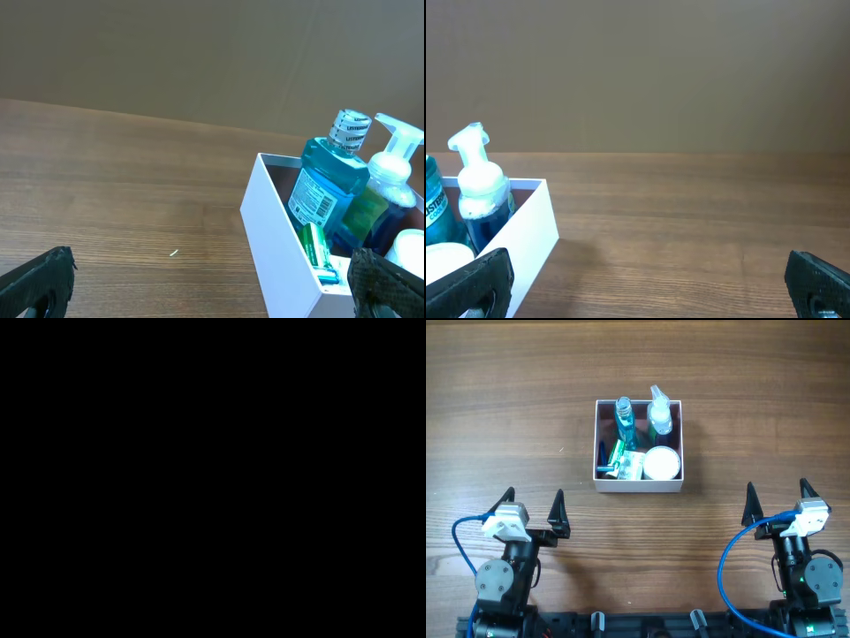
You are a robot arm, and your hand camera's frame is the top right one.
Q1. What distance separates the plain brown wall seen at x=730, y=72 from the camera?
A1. approximately 54.3 cm

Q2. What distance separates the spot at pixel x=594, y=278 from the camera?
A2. approximately 33.2 cm

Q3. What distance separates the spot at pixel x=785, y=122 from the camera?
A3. approximately 57.2 cm

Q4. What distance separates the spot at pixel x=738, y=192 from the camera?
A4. approximately 47.5 cm

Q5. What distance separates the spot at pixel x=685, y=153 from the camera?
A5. approximately 62.8 cm

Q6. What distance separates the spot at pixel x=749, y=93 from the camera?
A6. approximately 55.6 cm

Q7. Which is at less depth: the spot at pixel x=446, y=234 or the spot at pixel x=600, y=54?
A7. the spot at pixel x=446, y=234

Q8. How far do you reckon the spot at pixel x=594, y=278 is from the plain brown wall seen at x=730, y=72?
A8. approximately 43.7 cm

